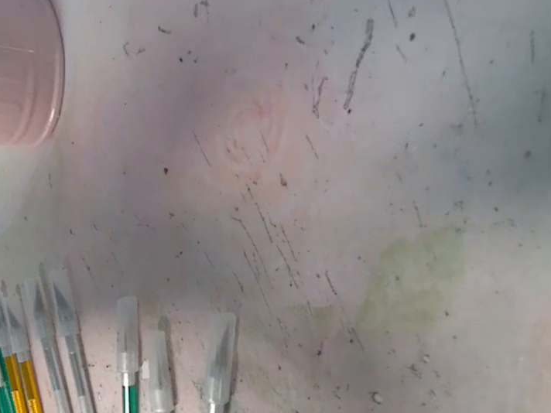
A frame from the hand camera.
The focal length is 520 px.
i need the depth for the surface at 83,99 Roughly 30.6 centimeters
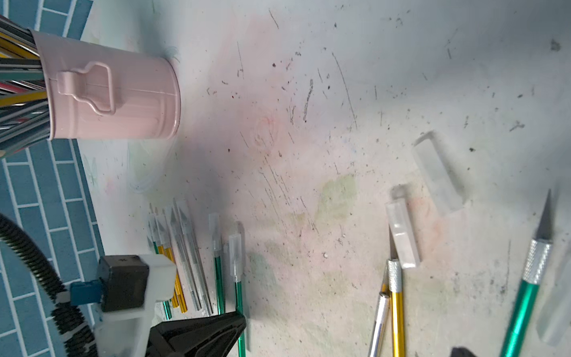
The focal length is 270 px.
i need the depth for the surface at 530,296 Roughly 11.6 centimeters
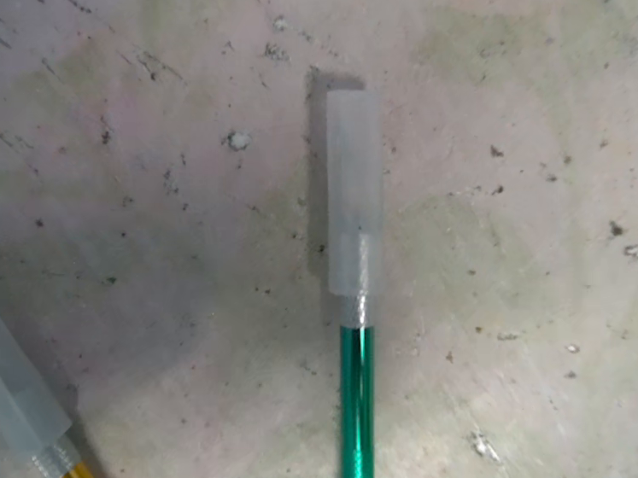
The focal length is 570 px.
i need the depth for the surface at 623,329 Roughly 13.3 centimeters
